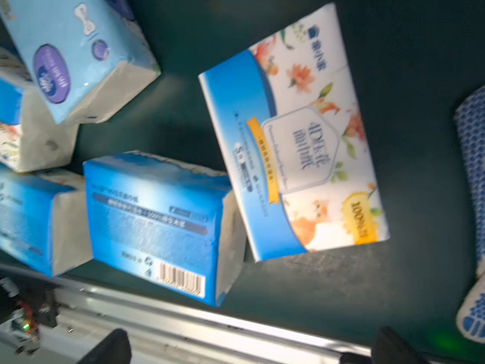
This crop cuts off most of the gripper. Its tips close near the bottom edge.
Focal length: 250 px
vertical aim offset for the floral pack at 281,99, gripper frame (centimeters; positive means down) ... -7.1
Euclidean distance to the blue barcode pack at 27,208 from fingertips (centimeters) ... 27.8
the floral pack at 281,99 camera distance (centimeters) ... 15.4
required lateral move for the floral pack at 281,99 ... right
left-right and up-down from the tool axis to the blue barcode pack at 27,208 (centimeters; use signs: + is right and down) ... -22.2, 3.1
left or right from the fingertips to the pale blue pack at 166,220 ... left
